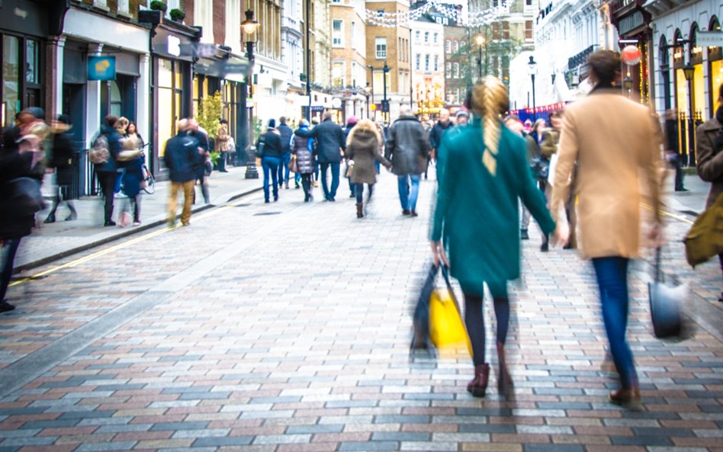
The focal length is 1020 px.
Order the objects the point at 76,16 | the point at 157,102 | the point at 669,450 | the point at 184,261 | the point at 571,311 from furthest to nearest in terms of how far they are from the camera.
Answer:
the point at 157,102, the point at 76,16, the point at 184,261, the point at 571,311, the point at 669,450

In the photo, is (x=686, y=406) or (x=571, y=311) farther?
(x=571, y=311)

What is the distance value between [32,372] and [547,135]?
8461mm

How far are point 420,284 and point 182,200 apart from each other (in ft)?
56.2

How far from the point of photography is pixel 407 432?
5.07 metres

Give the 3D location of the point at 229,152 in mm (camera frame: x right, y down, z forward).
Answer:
(-4912, -2733, 38125)

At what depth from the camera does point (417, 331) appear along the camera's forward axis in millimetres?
5746

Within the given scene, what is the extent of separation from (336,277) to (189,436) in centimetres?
582

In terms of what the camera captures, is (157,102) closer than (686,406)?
No

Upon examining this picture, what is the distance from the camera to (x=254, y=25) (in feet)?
97.7

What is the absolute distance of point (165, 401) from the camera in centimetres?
587

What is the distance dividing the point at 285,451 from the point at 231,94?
38.2 m

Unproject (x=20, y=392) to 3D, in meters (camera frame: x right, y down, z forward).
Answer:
(-2.07, 1.01, 6.20)

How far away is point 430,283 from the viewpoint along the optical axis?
5.82 metres

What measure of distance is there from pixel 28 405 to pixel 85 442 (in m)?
0.97

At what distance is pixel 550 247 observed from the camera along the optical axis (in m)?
13.0

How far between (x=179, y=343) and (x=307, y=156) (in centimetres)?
1567

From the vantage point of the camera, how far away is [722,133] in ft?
26.5

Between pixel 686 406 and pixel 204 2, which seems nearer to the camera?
pixel 686 406

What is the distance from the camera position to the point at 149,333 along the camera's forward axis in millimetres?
8031

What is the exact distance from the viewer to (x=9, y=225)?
9016 mm

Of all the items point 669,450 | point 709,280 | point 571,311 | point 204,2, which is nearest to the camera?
point 669,450

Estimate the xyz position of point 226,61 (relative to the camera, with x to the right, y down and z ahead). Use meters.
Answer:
(-5.02, -6.15, 38.09)
